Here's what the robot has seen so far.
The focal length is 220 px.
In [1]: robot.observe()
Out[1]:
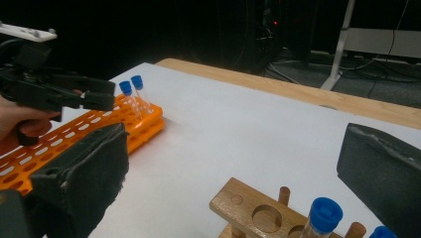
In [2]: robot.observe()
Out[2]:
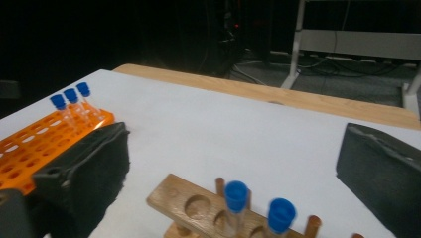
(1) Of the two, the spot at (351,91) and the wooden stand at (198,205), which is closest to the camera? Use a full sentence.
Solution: When the spot at (351,91) and the wooden stand at (198,205) are compared by distance to the camera, the closer is the wooden stand at (198,205).
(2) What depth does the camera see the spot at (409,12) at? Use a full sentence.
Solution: Looking through the camera, the spot at (409,12) is about 148.3 cm away.
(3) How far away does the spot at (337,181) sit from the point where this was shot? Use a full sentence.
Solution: From the viewpoint of this photo, the spot at (337,181) is 28.2 cm away.
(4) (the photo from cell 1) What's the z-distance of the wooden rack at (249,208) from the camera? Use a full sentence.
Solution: The estimated depth of the wooden rack at (249,208) from the camera is 17.5 cm.
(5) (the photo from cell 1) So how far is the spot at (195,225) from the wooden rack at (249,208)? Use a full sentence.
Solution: The spot at (195,225) and the wooden rack at (249,208) sit about 10.9 cm from each other.
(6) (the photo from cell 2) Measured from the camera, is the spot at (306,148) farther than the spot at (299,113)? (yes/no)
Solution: no
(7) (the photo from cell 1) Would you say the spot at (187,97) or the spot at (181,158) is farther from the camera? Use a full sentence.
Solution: Between the spot at (187,97) and the spot at (181,158), the more distant from the lens is the spot at (187,97).
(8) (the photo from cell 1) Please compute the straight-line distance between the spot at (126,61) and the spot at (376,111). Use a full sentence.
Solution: The spot at (126,61) and the spot at (376,111) are 136.0 cm apart.
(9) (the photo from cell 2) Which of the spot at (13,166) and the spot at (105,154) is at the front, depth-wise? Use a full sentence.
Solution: Measured from the camera, the closer of the spot at (13,166) and the spot at (105,154) is the spot at (105,154).
